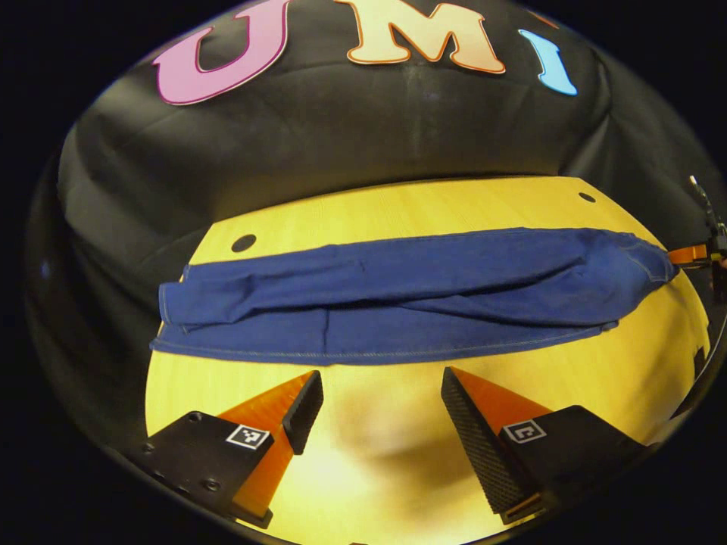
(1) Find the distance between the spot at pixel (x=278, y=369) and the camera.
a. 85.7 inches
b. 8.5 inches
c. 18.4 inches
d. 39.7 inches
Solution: b
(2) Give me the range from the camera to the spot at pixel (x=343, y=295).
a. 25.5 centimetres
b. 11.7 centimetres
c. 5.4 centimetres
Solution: a
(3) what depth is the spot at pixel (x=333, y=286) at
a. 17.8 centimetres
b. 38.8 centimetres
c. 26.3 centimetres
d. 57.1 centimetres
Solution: c
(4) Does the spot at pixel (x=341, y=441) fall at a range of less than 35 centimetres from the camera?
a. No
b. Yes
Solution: b
